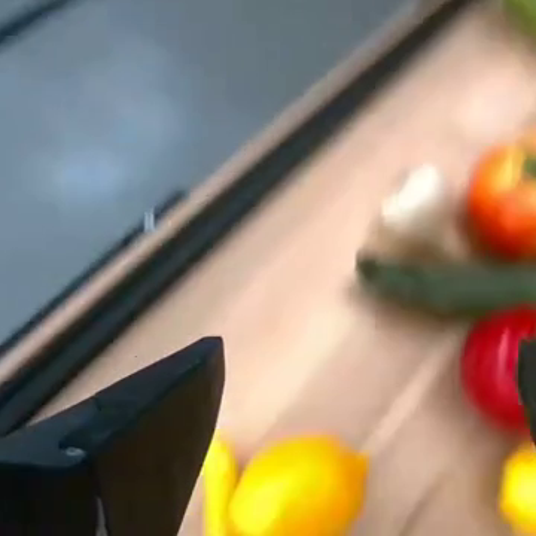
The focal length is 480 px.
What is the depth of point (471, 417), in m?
0.287
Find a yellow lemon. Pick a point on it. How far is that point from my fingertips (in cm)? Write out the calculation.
Where the fingertips would meet: pixel (376, 357), depth ≈ 11.0 cm
Yellow lemon: pixel (300, 492), depth ≈ 22.1 cm
Forward = object depth - fingertip depth = 22.1 - 11.0 = 11.1 cm
Right of the fingertips ≈ -2.5 cm
Down from the fingertips ≈ 8.2 cm
Distance = √(forward² + right² + down²) = √(11.1² + (-2.5)² + 8.2²) = 14.0 cm
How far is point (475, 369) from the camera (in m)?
0.261
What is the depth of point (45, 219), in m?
1.135
